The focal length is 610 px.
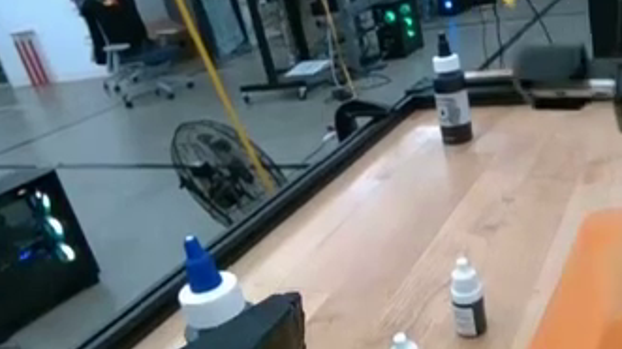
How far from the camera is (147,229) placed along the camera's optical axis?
9.475ft

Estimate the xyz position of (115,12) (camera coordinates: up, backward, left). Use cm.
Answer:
(141.4, -572.9, 166.5)

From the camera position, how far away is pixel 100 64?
580.8cm

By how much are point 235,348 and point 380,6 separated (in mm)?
4844

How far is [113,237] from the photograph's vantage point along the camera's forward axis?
9.509ft

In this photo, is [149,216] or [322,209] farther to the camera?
[149,216]

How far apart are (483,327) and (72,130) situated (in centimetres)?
512.1

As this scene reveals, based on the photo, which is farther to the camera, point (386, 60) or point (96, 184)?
point (386, 60)

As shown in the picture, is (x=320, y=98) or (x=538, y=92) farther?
(x=320, y=98)

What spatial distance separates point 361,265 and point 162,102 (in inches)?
199.31

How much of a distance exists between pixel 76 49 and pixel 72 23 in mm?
226

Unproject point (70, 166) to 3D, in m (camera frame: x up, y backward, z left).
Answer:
(0.048, -4.184, 1.497)

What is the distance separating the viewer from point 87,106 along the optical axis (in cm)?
554.7

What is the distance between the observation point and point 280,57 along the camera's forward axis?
5.155 m

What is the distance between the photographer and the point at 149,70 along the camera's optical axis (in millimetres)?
5889

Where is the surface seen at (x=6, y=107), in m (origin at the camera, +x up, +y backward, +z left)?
(0.553, -5.641, 2.515)

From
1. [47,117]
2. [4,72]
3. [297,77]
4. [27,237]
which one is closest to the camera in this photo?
[27,237]

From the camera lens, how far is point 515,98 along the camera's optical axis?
733 millimetres

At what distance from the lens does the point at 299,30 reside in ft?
15.919

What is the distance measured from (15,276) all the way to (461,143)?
84.63 inches

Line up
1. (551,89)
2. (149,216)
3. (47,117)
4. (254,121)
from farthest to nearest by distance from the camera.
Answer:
(47,117)
(254,121)
(149,216)
(551,89)

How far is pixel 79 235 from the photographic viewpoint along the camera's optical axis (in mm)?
2564

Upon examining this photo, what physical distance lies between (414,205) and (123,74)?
5.675m
